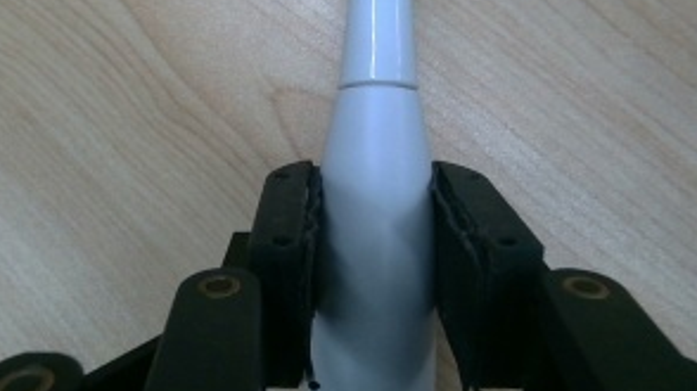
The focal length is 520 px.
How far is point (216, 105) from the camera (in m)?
0.12
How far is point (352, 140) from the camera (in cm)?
8.6
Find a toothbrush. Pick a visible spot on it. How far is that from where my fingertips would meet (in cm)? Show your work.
Where the fingertips would meet: pixel (369, 200), depth ~ 11.2 cm
Toothbrush: pixel (373, 197), depth ~ 8.3 cm
Ahead = object depth - fingertip depth = 8.3 - 11.2 = -2.9 cm
Right of the fingertips ~ -0.2 cm
Down from the fingertips ~ -0.2 cm
Straight-line distance = sqrt(ahead**2 + right**2 + down**2) = sqrt((-2.9)**2 + (-0.2)**2 + (-0.2)**2) = 2.9 cm
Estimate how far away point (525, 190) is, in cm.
11.1
